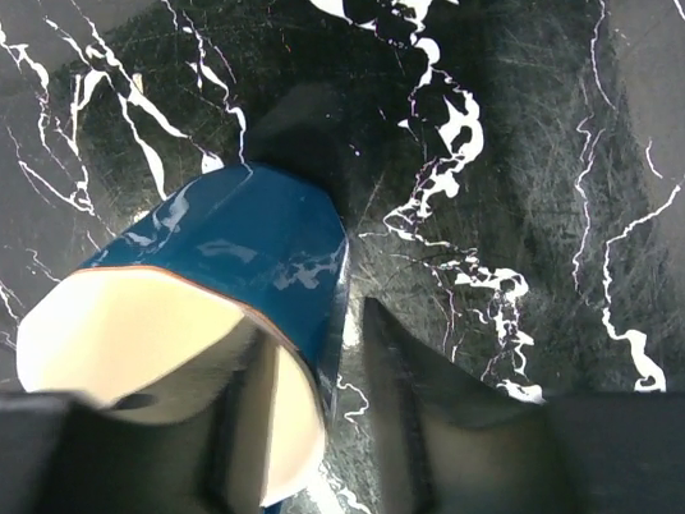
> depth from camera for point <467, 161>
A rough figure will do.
20 cm.
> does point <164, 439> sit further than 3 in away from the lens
Nope.
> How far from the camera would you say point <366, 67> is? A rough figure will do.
19 cm.
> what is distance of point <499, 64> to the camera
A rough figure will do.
18 cm.
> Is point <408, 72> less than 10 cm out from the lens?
Nope.
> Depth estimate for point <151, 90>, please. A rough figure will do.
20 cm.
